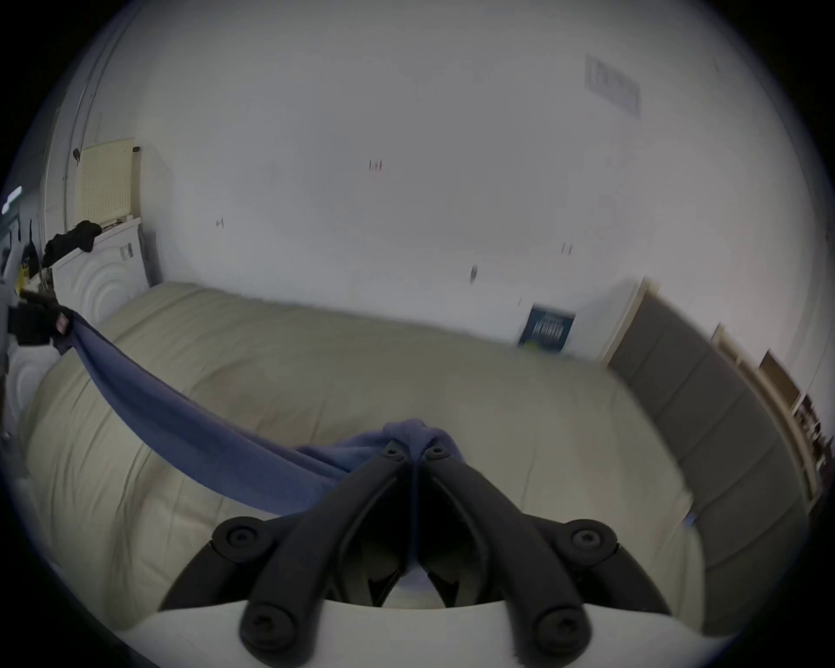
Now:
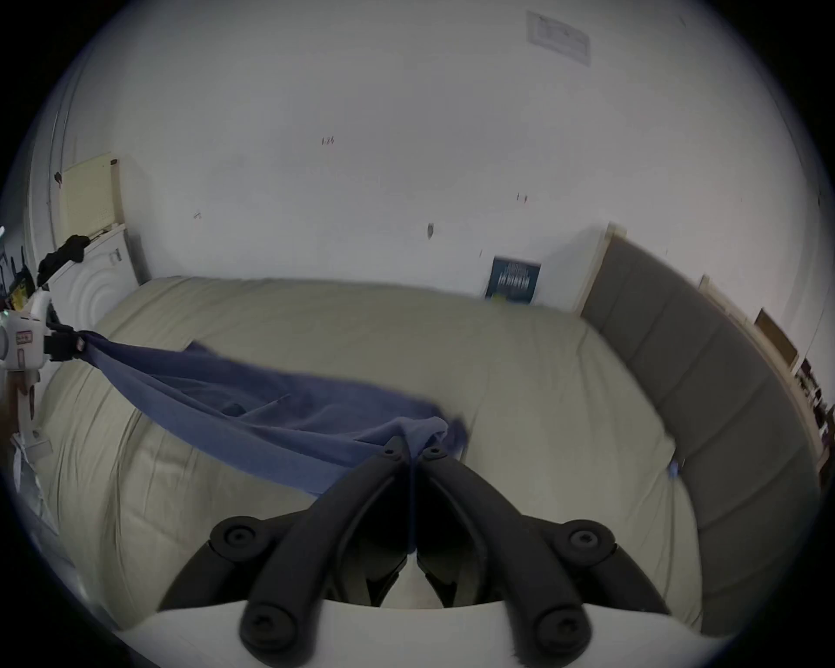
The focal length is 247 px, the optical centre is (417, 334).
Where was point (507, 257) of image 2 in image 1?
[545, 306]
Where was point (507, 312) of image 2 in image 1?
[543, 365]
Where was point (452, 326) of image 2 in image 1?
[494, 380]
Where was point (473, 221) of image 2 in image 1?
[517, 268]
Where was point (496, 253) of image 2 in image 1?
[535, 302]
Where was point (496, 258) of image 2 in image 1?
[534, 307]
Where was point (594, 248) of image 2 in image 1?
[626, 301]
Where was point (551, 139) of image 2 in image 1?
[599, 191]
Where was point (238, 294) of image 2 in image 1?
[262, 319]
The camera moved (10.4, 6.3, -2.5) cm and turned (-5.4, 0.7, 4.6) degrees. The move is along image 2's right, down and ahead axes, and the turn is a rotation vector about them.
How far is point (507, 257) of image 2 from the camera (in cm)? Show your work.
In image 1: (545, 306)
Lens distortion: too large to triangulate
Estimated depth ≈ 77.8 cm
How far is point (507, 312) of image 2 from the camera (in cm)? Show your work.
In image 1: (543, 365)
Lens distortion: too large to triangulate
Estimated depth ≈ 71.8 cm
